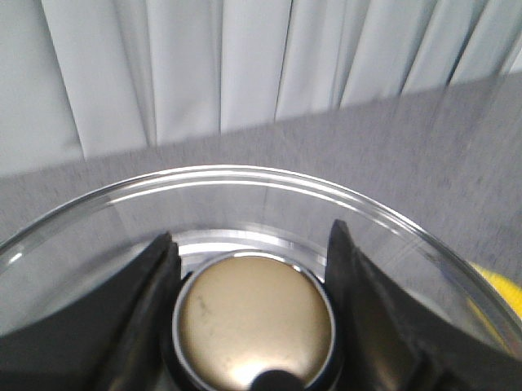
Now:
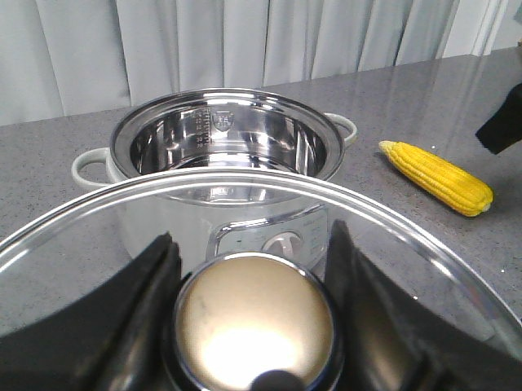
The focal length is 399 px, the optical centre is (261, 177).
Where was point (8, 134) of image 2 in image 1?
out of view
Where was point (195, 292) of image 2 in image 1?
moved
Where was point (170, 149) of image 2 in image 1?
hidden
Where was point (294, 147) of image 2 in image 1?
hidden
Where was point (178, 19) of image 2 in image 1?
[150, 33]
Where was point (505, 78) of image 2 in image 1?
out of view
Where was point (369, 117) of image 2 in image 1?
[427, 182]
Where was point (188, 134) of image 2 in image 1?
hidden
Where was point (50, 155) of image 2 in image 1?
out of view
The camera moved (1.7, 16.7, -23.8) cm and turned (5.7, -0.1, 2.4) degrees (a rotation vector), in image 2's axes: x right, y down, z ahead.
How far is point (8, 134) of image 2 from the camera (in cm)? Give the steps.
Match in image 1: out of view, so can't triangulate
Depth ≈ 64.8 cm
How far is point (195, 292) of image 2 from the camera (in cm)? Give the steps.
Match in image 1: it moved, so can't triangulate
Depth ≈ 9.7 cm
